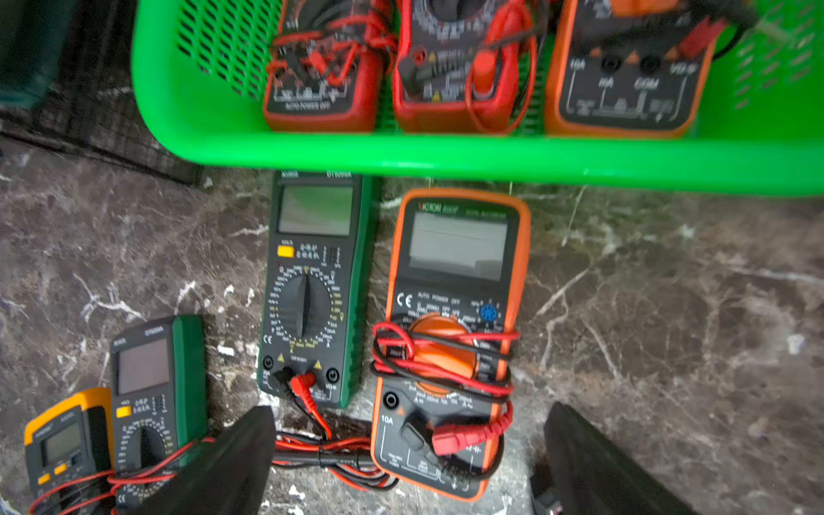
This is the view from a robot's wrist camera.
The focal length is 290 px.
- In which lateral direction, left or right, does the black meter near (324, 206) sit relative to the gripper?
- Left
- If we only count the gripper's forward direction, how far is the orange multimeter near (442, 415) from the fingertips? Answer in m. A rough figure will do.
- About 0.05 metres
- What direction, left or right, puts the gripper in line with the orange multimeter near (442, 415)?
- Right
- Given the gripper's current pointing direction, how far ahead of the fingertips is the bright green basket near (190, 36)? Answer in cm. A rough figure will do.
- About 16 centimetres
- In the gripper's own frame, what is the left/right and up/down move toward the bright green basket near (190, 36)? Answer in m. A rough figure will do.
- Left 0.14 metres and up 0.12 metres
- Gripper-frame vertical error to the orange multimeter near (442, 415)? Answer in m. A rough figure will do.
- Down 0.07 metres
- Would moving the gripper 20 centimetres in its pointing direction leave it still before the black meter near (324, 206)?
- No
